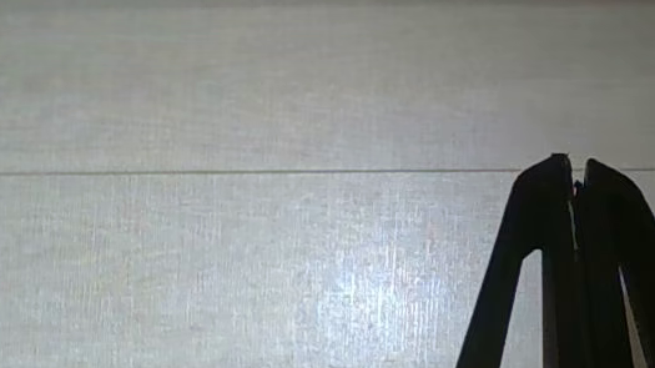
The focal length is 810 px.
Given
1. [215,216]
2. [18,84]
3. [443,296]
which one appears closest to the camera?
[443,296]

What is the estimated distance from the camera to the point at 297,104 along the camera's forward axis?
0.622 meters

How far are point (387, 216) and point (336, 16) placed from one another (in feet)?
0.506

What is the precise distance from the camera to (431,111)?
59.9 cm

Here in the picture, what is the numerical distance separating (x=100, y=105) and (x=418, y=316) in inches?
11.21

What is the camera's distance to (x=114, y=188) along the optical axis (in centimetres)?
64.5

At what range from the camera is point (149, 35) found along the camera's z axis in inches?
25.73

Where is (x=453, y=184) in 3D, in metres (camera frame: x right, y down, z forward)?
(0.093, -0.001, 0.589)

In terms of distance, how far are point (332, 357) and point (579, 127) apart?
24.5 cm

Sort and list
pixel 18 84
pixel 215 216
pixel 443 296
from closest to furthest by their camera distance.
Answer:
pixel 443 296, pixel 215 216, pixel 18 84

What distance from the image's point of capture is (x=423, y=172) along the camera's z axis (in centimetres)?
59.5

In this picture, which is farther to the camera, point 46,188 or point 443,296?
point 46,188

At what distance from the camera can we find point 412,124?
0.601 meters

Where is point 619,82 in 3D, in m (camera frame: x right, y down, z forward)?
(0.214, -0.076, 0.571)

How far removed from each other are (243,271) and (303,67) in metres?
0.156

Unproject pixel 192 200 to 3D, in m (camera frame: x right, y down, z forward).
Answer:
(-0.094, 0.012, 0.631)

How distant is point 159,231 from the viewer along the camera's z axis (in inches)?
24.95

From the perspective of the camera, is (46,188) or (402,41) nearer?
(402,41)

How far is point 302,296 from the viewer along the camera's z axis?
1.979 feet

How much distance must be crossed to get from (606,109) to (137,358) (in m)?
0.387

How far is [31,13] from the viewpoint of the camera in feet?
2.219

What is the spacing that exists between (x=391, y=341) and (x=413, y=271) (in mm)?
53
